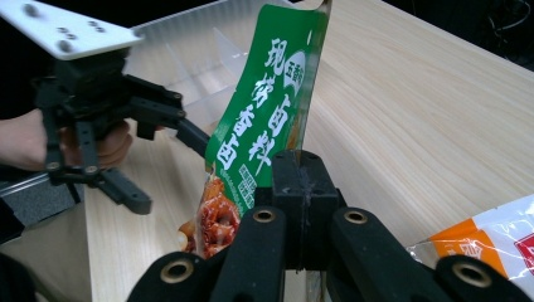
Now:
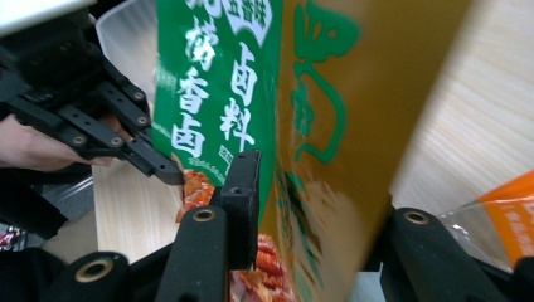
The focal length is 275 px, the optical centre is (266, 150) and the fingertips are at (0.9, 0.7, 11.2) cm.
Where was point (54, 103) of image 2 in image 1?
[88, 114]
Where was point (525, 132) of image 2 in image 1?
[461, 190]
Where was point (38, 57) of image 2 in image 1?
[91, 76]
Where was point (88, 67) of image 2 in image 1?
[119, 90]
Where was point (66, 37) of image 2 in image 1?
[114, 62]
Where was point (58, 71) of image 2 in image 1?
[98, 88]
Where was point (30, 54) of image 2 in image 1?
[89, 74]
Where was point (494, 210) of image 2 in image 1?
[440, 247]
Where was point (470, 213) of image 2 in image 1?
[423, 248]
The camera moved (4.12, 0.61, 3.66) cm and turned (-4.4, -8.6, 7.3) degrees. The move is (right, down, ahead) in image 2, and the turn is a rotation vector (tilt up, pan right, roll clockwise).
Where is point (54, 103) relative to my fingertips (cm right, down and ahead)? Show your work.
In image 1: (88, 114)
Lens distortion: small
Without the rotation = (88, 114) rotated by (4.4, 8.6, -7.3) degrees = (136, 115)
Shift in x = 136 − 54 = 82 px
Pixels from centre = 136 − 266 = -130 px
Depth = (focal length × move right − pixels from centre × move ahead) ÷ shift = (275 × 4.12 − (-130) × 3.66) ÷ 82 = (1133 − (-475.8)) ÷ 82 = 1608.8 ÷ 82 = 19.6 cm
Right of the camera ≈ -15.3 cm
Down from the camera ≈ -3.4 cm
From the fingertips = (right, down, depth) − fingertips = (-15.3, -3.4, 19.6) − (0.9, 0.7, 11.2) = (-16.2, -4.1, 8.4) cm
Is that point where the fingertips would close? no
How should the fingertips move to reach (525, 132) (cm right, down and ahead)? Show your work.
In image 1: (461, 190)
Lens distortion: small
Without the rotation = (461, 190) rotated by (4.4, 8.6, -7.3) degrees = (532, 141)
Shift in y = 141 − 132 = 9 px, too small to triangulate
Depth ≈ 21.0 cm
Right of the camera ≈ 20.0 cm
Down from the camera ≈ -1.4 cm
From the fingertips = (right, down, depth) − fingertips = (20.0, -1.4, 21.0) − (0.9, 0.7, 11.2) = (19.1, -2.1, 9.8) cm
Is that point where the fingertips would close? no
